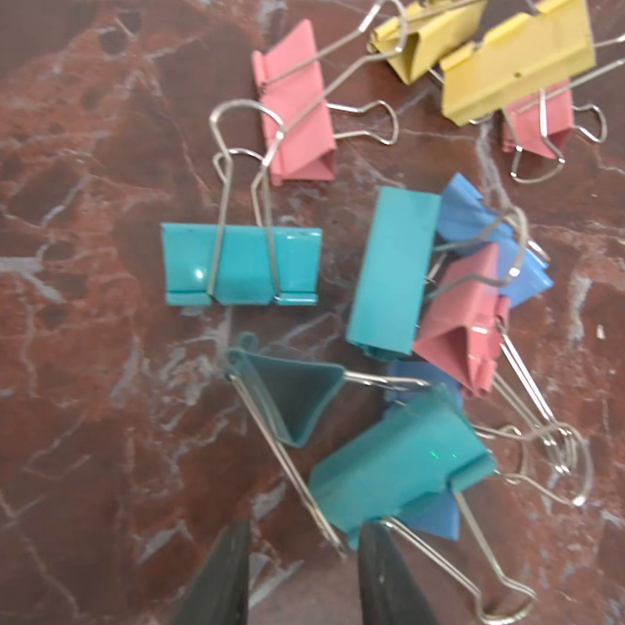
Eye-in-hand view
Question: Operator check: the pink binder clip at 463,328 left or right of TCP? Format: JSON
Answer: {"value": "right"}

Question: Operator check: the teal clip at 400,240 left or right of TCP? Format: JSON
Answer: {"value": "right"}

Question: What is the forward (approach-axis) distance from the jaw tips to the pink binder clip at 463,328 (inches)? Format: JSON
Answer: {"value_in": 1.8}

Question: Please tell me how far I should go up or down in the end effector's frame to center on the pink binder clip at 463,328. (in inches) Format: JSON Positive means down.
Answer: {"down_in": -1.2}

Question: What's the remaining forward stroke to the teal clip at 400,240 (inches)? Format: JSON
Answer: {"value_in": 2.4}

